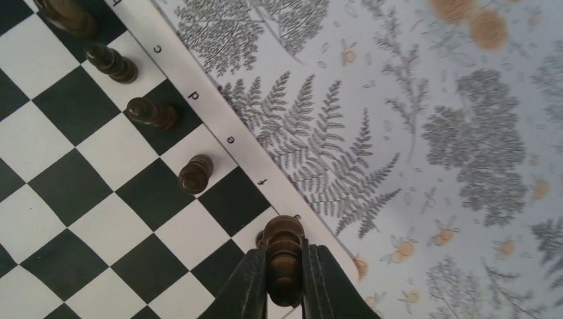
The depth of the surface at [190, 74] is 18.8cm.
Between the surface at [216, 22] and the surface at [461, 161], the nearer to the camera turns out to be the surface at [216, 22].
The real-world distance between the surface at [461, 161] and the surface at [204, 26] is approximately 21.8cm.
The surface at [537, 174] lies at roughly 24.0cm from the camera.
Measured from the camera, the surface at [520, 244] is 24.4cm away.
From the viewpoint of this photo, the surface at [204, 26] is 18.8cm away.
